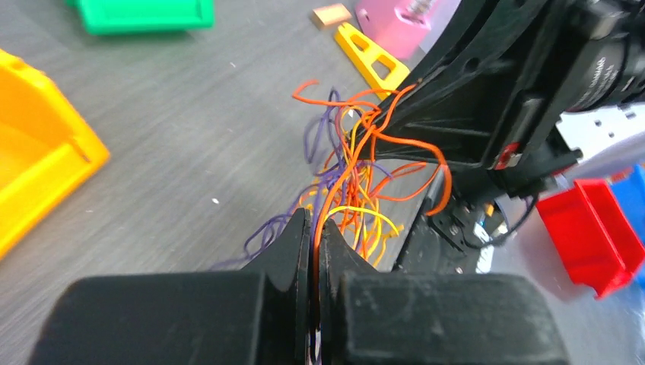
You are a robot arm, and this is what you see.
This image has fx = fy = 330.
So which is further, pixel column 453, row 166 or pixel column 118, row 172?
Pixel column 118, row 172
How far is pixel column 522, row 306 from me, looking through this camera (centimeters)? No need to be exact.
Approximately 3cm
What's the additional depth of pixel column 523, row 274 compared with pixel column 103, row 214 (centimeters)? No need to be exact.
Approximately 23cm
